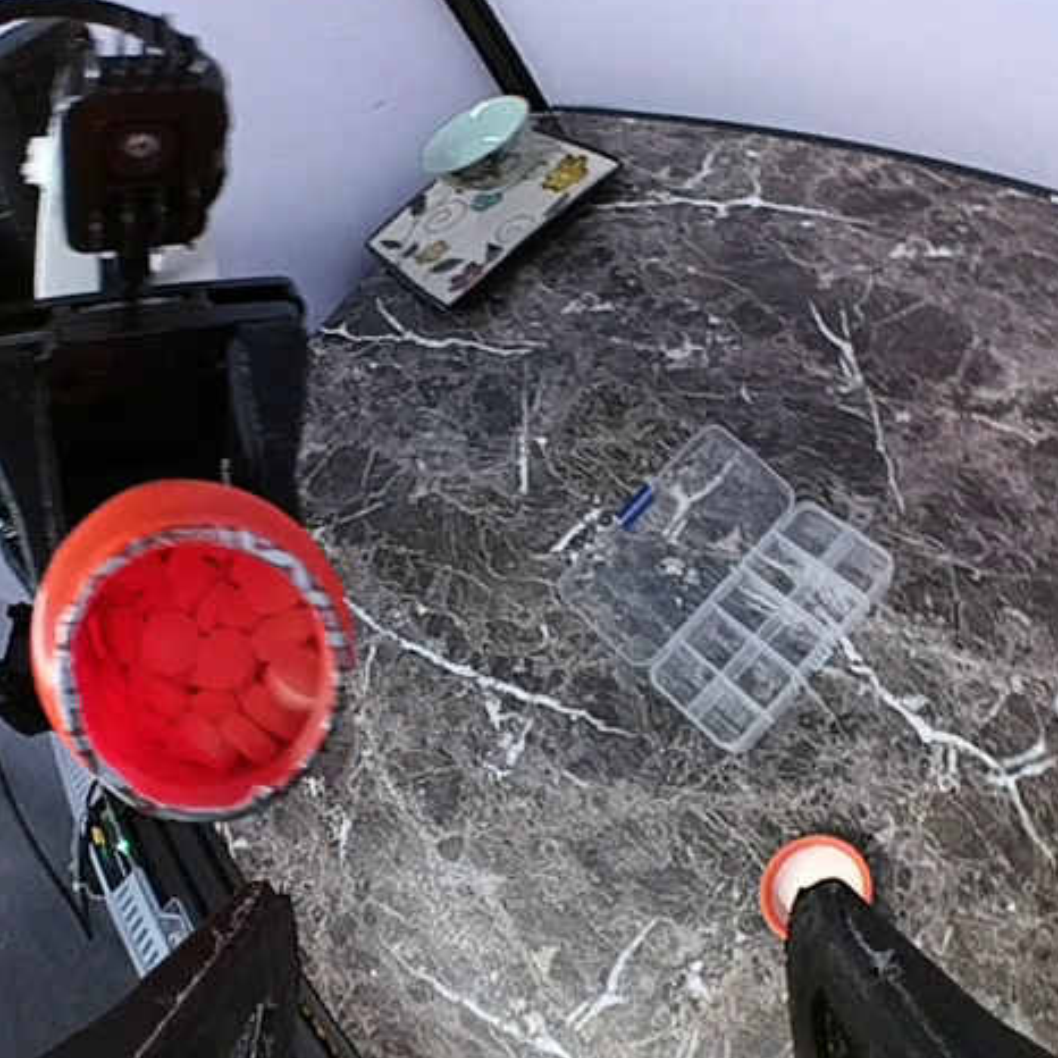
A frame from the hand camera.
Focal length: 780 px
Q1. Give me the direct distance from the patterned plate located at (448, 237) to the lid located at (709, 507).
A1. 418 millimeters

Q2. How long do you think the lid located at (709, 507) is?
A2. 136 millimeters

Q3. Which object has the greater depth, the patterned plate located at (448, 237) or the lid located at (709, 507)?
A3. the patterned plate

